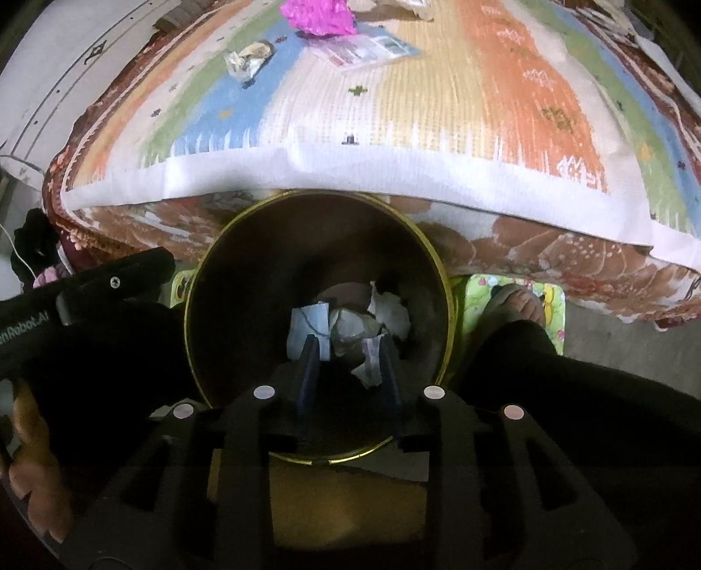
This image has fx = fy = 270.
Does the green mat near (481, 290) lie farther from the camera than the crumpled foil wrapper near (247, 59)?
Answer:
yes
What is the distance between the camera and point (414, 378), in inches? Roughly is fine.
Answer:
approximately 3 inches
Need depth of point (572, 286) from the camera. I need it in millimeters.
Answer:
approximately 281 millimeters
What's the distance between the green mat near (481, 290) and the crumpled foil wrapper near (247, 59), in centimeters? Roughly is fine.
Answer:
approximately 50 centimeters
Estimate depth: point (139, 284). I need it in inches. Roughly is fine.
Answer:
approximately 4 inches
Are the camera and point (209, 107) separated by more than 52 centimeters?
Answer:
no
